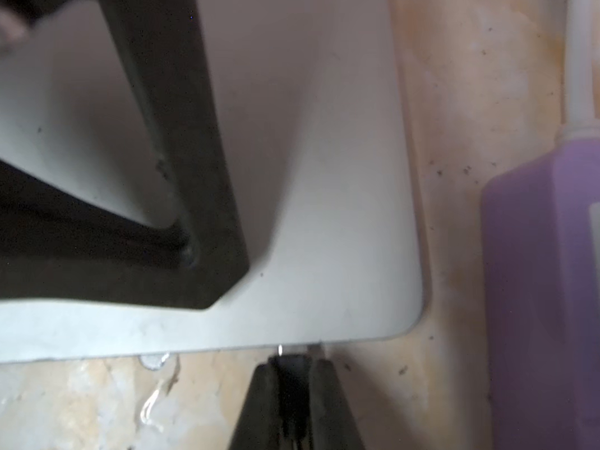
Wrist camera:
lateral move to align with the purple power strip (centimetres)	right by 5.6
